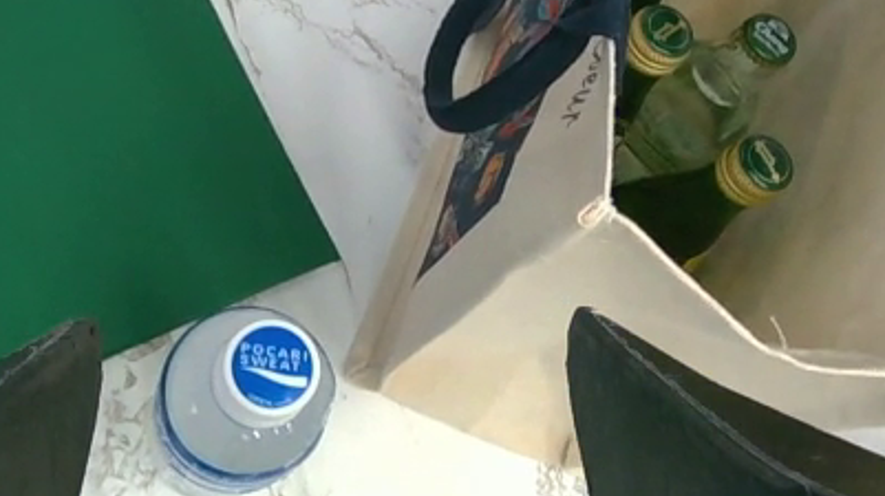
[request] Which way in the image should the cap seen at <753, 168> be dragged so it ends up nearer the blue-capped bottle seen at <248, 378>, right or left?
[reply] Left.
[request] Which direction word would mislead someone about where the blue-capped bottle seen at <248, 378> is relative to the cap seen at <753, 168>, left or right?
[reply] Right.
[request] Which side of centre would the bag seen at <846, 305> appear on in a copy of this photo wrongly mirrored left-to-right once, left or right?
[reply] Left.
